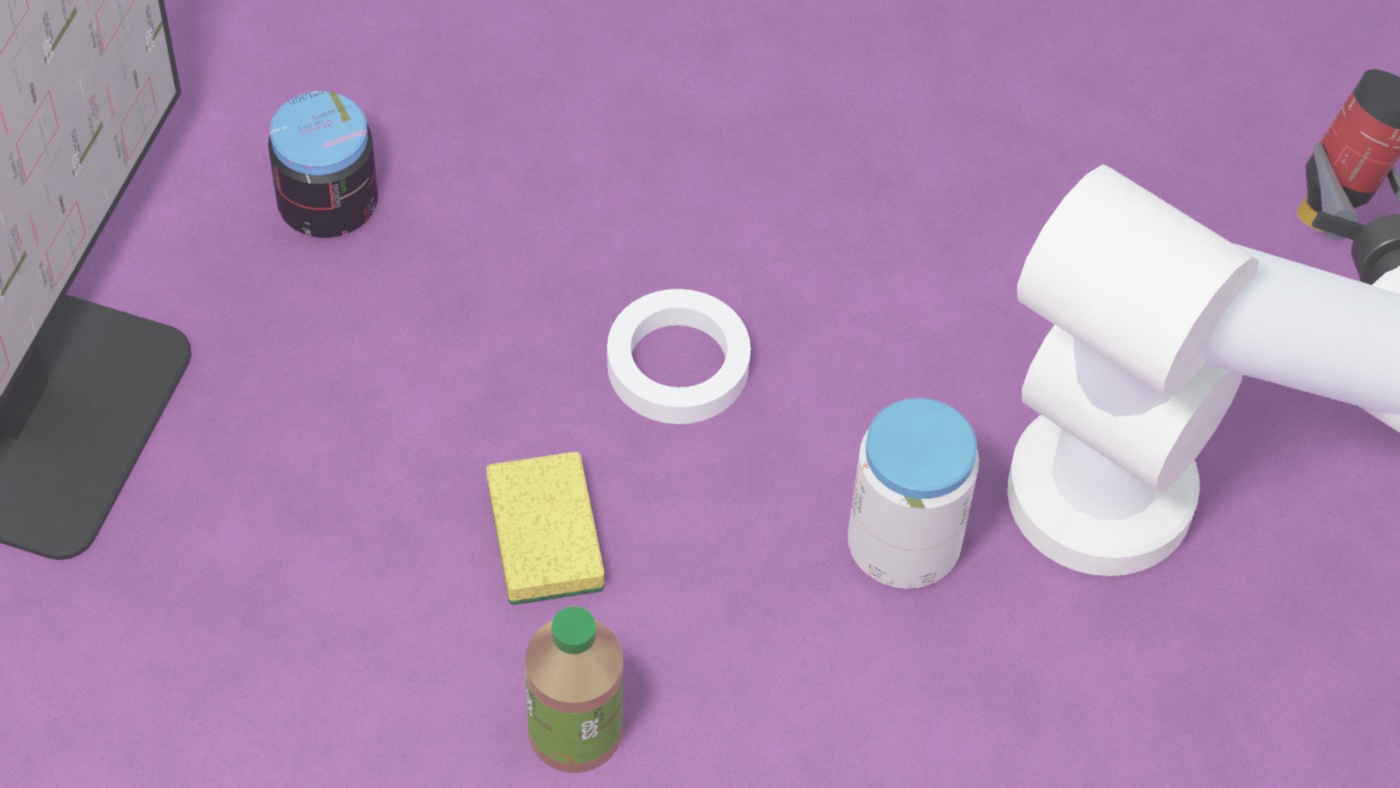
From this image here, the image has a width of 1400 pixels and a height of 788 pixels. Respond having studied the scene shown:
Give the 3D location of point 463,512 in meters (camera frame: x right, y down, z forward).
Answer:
(-0.179, 0.090, 2.124)

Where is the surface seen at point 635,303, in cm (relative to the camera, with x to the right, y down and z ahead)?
(-5.1, -7.1, 220.7)

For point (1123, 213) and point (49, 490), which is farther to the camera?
point (49, 490)

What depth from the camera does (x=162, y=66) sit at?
2.18 m

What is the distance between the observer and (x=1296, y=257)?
2.28 m

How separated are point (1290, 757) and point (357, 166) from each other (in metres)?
0.84

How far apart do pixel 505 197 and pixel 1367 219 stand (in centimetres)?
70.8

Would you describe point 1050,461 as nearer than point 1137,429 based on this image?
No

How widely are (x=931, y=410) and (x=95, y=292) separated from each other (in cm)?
68.4

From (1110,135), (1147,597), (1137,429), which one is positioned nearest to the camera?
(1137,429)

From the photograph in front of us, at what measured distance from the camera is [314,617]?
2.07 metres

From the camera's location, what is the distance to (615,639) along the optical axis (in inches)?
76.39

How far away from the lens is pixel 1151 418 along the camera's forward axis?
1.96 m

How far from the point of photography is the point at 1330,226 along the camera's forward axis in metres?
2.10

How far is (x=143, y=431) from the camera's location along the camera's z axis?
2.14m

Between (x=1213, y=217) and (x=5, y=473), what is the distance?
985 millimetres

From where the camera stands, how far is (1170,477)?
2013 mm
